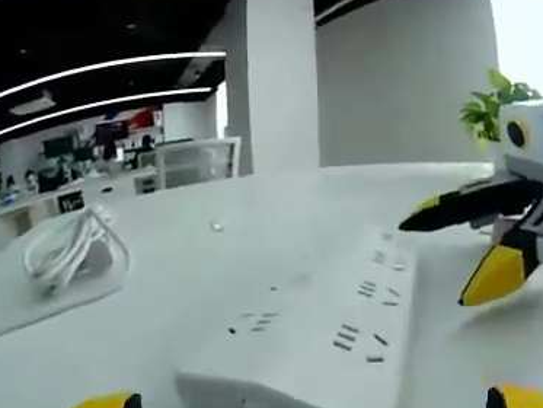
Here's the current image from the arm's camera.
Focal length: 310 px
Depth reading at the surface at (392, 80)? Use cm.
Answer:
259 cm.
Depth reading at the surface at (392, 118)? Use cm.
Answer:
267 cm.
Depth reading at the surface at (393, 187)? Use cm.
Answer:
62 cm.
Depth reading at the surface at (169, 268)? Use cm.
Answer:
27 cm.
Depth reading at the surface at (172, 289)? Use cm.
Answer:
23 cm.
